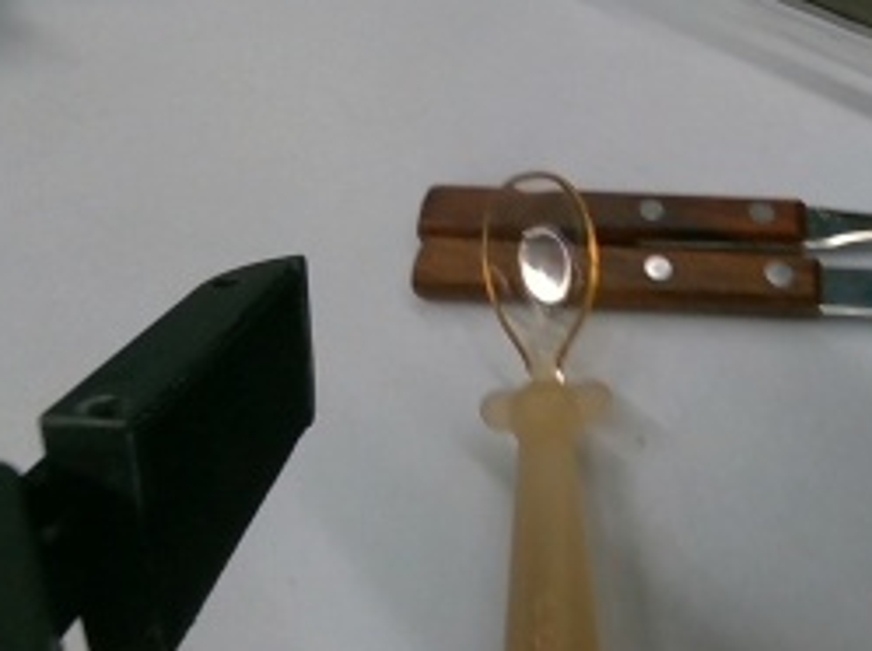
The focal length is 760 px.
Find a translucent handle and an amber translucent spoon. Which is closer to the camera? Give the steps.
Translucent handle: at (544, 411), depth ≈ 16.3 cm
Amber translucent spoon: at (541, 253), depth ≈ 18.6 cm
Compare the depths: 16.3 < 18.6
Closer to the camera: translucent handle
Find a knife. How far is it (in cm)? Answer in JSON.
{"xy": [758, 281], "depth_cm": 17.4}
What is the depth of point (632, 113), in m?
0.226
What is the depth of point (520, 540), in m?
0.150
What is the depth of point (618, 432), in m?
0.165
